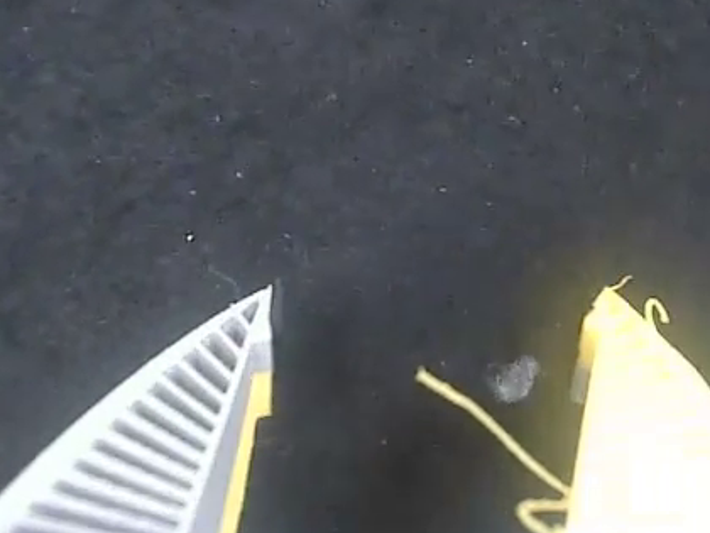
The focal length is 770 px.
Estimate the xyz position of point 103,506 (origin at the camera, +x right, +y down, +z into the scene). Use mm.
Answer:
(-27, 26, 87)

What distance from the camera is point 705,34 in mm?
178

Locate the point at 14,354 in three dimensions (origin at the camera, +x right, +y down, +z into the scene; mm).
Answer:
(-62, 16, 143)

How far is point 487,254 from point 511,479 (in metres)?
0.049

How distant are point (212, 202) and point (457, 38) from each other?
63 millimetres

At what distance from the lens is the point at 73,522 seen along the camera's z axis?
8.4cm

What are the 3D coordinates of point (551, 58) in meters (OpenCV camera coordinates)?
(0.044, -0.046, 0.167)

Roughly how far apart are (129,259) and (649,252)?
0.115 m

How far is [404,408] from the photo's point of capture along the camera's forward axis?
0.537ft

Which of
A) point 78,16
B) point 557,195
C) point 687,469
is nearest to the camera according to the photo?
point 687,469

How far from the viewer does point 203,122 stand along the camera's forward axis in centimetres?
14.8

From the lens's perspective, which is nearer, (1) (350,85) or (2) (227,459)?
(2) (227,459)

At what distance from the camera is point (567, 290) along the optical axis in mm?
172

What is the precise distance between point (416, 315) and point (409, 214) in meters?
0.021

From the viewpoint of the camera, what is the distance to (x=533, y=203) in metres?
0.168

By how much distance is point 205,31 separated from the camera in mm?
147

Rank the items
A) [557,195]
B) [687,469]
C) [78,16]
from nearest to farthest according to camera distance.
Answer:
1. [687,469]
2. [78,16]
3. [557,195]

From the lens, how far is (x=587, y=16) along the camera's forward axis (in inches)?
6.67

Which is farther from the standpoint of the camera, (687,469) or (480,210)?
(480,210)

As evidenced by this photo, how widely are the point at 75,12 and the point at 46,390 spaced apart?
2.74 inches

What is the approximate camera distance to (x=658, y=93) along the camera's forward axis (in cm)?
17.5

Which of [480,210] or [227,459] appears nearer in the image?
[227,459]
